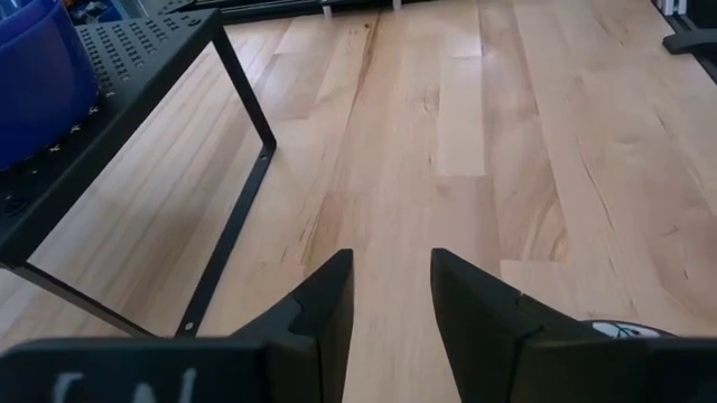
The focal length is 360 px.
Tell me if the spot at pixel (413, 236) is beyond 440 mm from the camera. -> No
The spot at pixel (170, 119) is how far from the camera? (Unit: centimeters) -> Approximately 45.0 cm.
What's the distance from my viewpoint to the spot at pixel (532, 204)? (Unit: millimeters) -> Estimated at 279 mm.
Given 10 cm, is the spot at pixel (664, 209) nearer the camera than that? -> No
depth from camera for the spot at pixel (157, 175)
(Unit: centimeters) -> The depth is 38.3 cm.
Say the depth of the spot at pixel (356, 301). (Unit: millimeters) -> Estimated at 252 mm.
